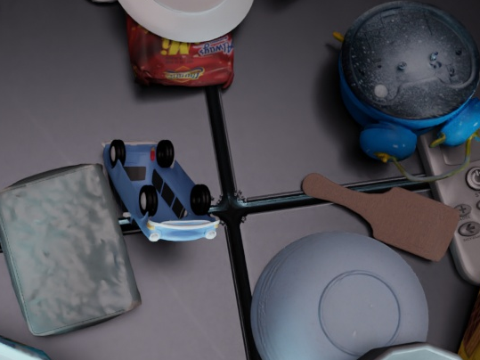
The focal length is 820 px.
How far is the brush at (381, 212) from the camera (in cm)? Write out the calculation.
Edges: (302, 179), (453, 237)
Physical size across the line of sight ~ 14.2 cm
Apparent size = sqrt((453 - 302)**2 + (237 - 179)**2) = 162 px
Distance from the camera = focal length * physical size / apparent size = 820 * 14.2 / 162 = 71.9 cm
